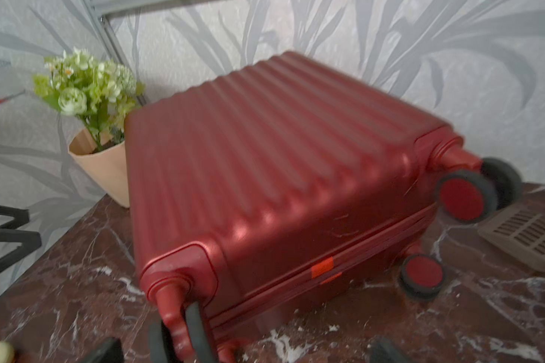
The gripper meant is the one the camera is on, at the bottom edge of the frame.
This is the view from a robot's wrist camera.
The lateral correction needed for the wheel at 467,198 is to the right.
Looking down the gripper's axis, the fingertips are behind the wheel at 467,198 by 0.173 m.
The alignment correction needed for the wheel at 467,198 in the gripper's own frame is 0.227 m right and 0.022 m down.
